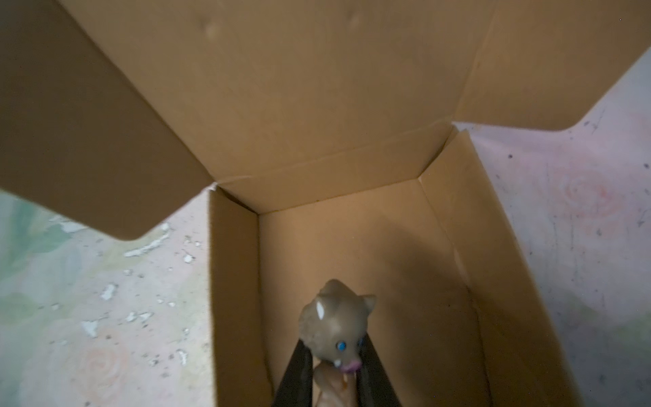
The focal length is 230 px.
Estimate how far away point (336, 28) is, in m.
0.08
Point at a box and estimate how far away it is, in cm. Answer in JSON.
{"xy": [299, 102], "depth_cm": 10.4}
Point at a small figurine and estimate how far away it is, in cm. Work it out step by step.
Position in the image: (333, 323)
Edge pixels: (300, 338), (359, 349)
Apparent span = √((359 − 300)² + (349 − 338)²) = 60 px
Actual span ≈ 2.3 cm
Depth = focal length × actual span ÷ apparent span = 230 × 2.3 ÷ 60 = 8.8 cm
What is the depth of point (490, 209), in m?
0.12
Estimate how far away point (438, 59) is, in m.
0.10
